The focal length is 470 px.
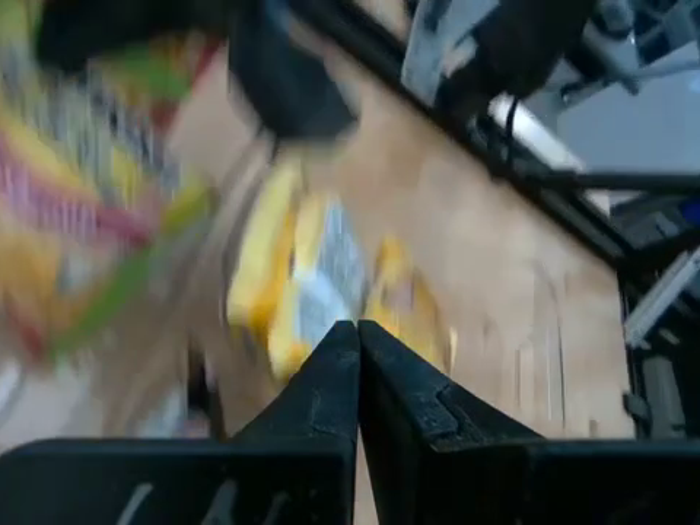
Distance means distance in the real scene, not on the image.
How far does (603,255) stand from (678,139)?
7.226 ft

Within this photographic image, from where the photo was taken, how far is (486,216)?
1.830 feet

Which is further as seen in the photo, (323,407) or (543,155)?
(543,155)

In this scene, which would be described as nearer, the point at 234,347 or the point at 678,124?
the point at 234,347

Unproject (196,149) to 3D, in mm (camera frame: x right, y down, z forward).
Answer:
(-118, -87, 354)

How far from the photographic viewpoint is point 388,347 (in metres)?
0.090

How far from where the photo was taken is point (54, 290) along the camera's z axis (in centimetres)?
21.7

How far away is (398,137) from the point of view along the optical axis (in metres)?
0.514

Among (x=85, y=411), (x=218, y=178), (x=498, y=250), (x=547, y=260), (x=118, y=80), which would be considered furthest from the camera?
(x=547, y=260)

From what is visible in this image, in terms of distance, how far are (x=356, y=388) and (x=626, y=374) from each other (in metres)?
0.655

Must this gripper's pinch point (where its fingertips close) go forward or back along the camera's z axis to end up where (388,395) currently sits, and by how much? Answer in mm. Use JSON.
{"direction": "back", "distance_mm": 35}

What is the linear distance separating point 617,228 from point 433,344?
475 mm

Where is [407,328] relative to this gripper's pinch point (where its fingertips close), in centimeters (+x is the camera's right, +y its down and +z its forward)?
(3.5, 2.4, 20.4)

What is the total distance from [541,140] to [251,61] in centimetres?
62.8

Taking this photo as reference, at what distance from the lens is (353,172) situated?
1.485 ft

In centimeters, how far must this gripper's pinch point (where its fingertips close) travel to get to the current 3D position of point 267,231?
13.3

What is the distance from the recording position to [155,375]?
10.92 inches

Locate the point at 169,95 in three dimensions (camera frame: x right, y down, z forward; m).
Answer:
(-0.092, -0.085, 0.234)

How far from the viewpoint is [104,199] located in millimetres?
224

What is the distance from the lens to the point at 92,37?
168 mm

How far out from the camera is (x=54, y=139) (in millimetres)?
211

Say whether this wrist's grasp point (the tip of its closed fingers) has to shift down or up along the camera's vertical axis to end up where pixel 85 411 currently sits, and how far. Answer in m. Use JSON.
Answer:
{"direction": "down", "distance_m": 0.062}

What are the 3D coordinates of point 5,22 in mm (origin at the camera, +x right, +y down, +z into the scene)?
(-155, -108, 200)

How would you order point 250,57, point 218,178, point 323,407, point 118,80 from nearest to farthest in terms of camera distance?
point 323,407 → point 250,57 → point 118,80 → point 218,178

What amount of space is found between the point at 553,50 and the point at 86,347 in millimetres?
486

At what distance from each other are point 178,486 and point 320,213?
0.789 ft

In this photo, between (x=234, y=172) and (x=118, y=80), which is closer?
(x=118, y=80)
